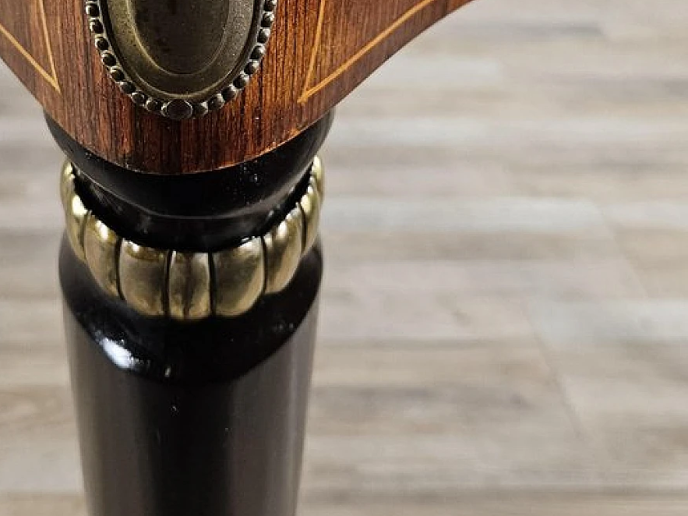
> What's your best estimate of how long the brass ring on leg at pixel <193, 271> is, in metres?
0.059
